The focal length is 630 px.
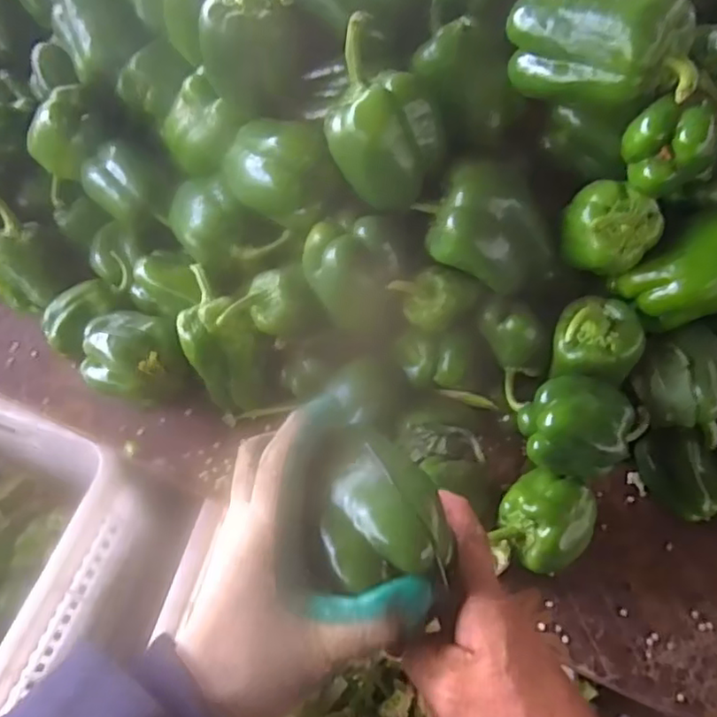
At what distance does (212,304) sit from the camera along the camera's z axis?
50.6cm

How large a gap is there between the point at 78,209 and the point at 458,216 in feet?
1.24

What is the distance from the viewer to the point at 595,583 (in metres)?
0.48

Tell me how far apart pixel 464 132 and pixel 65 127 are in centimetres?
34.4

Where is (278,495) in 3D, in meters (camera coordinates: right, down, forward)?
(-0.040, 0.069, 0.312)

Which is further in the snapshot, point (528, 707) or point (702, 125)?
point (702, 125)

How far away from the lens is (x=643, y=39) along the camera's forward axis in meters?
0.40

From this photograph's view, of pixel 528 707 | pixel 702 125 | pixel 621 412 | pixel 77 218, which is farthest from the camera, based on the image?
pixel 77 218

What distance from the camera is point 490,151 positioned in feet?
1.59

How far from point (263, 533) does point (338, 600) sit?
0.05 metres

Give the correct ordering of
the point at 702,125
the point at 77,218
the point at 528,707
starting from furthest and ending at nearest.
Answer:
1. the point at 77,218
2. the point at 702,125
3. the point at 528,707

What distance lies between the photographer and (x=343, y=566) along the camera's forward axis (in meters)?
0.31

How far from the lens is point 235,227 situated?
51.9 cm

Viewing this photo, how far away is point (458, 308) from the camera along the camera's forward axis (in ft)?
1.59

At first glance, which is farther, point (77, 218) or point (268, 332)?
point (77, 218)

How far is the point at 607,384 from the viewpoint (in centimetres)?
46.4

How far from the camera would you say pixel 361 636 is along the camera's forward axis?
284 mm

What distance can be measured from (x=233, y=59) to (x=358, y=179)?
0.12m

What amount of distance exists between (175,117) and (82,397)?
0.25 metres

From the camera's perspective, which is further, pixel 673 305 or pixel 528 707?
pixel 673 305

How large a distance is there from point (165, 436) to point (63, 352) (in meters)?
0.12

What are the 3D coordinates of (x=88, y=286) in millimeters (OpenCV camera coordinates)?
(-239, -61, 571)

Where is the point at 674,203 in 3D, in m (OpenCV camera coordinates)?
(0.234, -0.113, 0.480)
